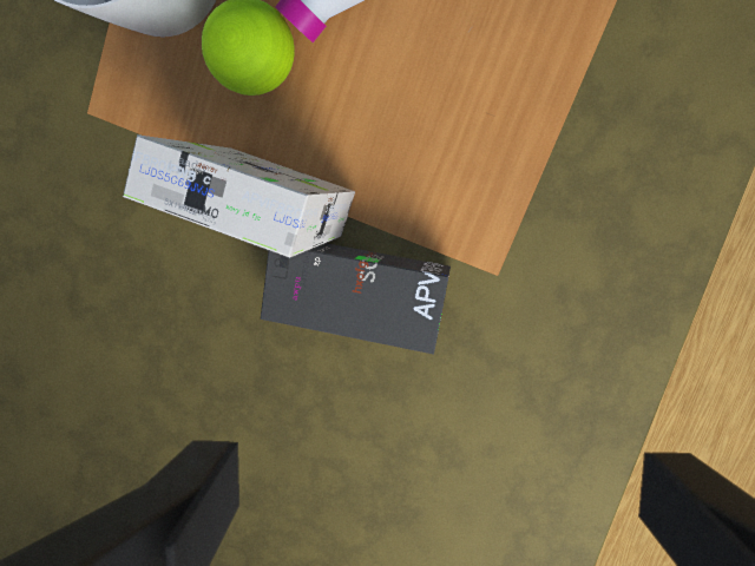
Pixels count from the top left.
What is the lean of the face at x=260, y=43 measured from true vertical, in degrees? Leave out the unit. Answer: 54
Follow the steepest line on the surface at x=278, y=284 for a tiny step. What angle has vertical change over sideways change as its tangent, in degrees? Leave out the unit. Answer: 0
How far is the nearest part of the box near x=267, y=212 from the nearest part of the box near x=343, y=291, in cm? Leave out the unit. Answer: 0.7
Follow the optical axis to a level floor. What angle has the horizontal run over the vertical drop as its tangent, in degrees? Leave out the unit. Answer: 13
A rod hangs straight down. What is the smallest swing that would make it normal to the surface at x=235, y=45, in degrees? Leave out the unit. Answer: 11
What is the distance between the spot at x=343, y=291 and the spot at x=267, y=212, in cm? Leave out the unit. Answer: 9.4
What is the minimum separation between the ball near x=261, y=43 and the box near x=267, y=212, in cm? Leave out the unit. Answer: 3.7
